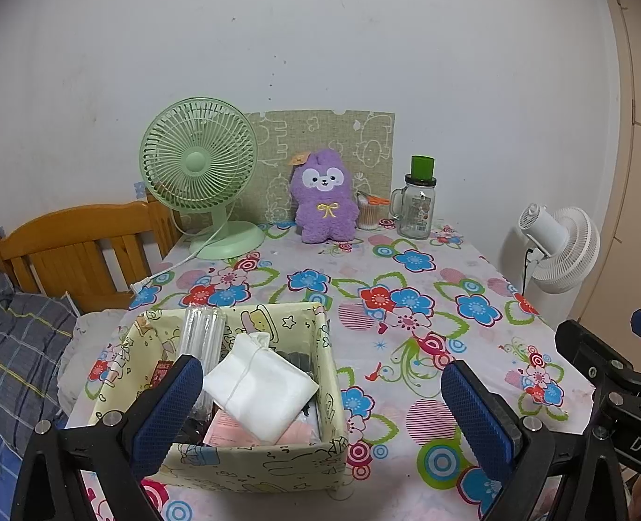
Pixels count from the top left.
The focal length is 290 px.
What's the depth of the point at <229, 335> in this frame?
28.1 cm or so.
What's the depth of the point at <239, 414> in this frame?
20.8 cm or so.
What's the depth of the point at <315, 389> in this frame?
22.1 cm or so.
What's the depth of the point at <292, 376> in this frame?
21.9 cm or so.
What's the depth of the point at <273, 306> in this frame?
27.6 cm or so.
What's the depth of the point at <260, 107> in this frame?
60.8 cm or so.
